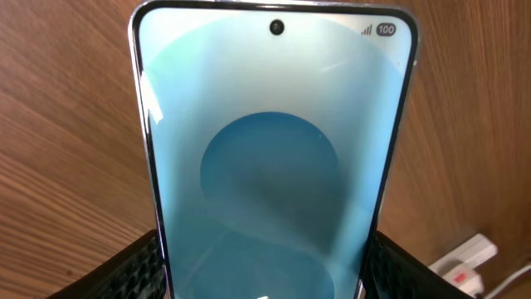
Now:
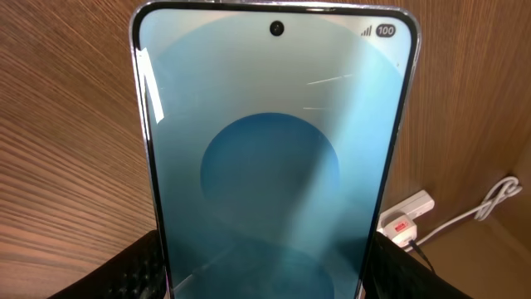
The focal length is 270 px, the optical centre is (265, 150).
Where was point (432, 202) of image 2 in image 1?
[493, 247]
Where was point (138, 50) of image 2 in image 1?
moved
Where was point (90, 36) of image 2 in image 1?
hidden
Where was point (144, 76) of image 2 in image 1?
moved
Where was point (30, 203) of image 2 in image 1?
hidden
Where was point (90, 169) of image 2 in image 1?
hidden
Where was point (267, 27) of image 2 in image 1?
moved
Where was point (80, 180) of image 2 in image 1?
hidden
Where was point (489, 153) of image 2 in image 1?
out of view
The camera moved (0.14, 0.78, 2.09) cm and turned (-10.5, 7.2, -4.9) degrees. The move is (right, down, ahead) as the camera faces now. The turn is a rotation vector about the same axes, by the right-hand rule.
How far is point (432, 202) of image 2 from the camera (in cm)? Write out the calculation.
Match in image 1: (493, 247)
Lens distortion: small
Without the rotation = (493, 247) rotated by (10.5, -7.2, 4.9) degrees = (425, 203)
Parallax in x = 425 - 432 = -7 px, too small to triangulate
Estimated depth: about 47.8 cm
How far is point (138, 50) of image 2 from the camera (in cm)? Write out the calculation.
Match in image 1: it moved, so can't triangulate
Estimated depth: about 6.7 cm
